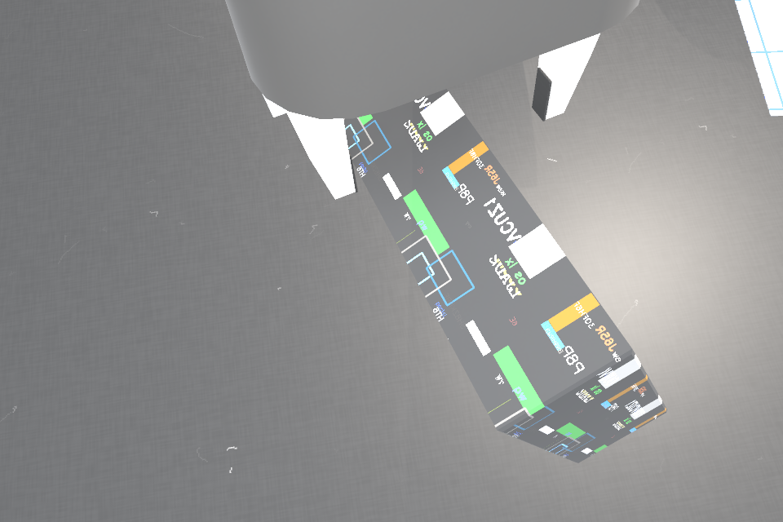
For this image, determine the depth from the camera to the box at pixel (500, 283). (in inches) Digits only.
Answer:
6.5
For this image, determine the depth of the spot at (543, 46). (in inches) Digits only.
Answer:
6.4
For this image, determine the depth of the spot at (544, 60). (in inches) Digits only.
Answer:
8.3
